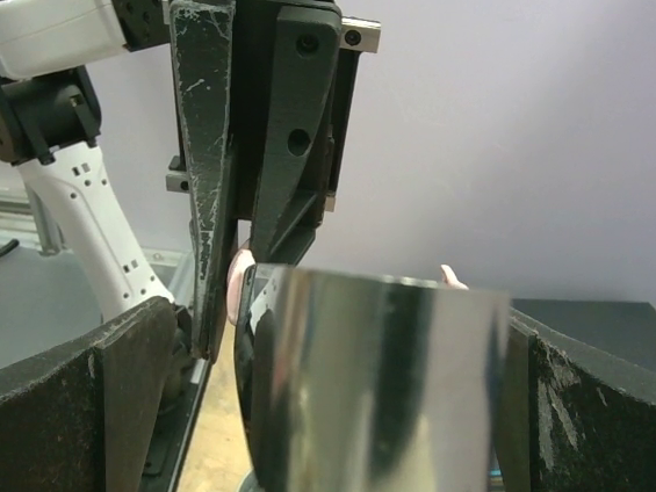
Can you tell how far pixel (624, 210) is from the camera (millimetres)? I'd estimate 759 mm.
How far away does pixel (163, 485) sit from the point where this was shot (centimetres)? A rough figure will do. Its depth is about 54 cm.
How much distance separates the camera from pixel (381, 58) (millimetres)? 644 mm from the camera.
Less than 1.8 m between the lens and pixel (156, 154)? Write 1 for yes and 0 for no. 1
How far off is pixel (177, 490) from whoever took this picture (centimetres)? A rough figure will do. 54 cm.
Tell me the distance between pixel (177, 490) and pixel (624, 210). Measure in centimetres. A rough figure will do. My estimate is 72 cm.
